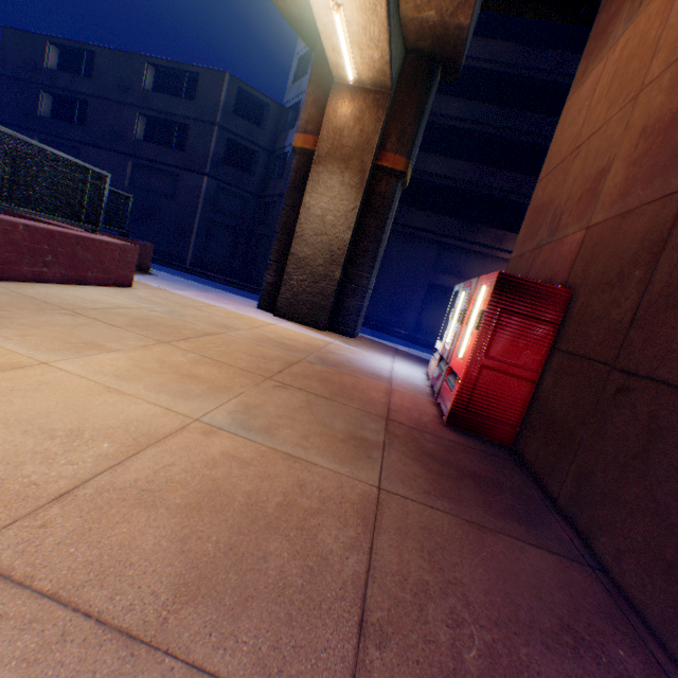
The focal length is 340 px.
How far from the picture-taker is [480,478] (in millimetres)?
3135

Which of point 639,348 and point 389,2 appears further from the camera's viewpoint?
point 389,2

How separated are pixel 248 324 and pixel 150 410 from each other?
15.3ft

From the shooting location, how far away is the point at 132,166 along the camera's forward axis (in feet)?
73.4

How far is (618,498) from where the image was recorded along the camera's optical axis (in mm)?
2361

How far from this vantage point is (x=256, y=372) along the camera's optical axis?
4.30m

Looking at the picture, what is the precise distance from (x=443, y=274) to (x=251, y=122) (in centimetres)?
1604

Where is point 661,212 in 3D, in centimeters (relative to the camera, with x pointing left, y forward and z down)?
(-270, 283, -106)

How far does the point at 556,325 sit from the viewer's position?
4027 millimetres

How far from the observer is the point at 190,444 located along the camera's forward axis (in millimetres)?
2363

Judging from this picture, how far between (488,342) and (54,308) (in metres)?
5.66

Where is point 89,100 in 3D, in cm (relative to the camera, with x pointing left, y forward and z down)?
(1627, 2211, -1558)

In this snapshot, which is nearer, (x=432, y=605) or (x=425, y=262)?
(x=432, y=605)

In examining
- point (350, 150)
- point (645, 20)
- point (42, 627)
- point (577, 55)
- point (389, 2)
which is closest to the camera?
point (42, 627)

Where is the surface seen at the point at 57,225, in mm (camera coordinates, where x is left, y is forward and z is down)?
(5934, 7152, -2403)

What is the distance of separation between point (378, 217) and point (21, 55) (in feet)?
99.9

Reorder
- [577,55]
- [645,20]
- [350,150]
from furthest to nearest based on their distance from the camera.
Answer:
[577,55]
[350,150]
[645,20]

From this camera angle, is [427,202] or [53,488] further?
[427,202]

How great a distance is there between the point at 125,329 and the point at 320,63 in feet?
28.6

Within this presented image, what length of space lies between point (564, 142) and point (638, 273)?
4.32 m

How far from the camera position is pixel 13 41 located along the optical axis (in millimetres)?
22672

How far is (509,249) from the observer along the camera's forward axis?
18531mm

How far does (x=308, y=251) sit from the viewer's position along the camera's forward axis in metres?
9.12
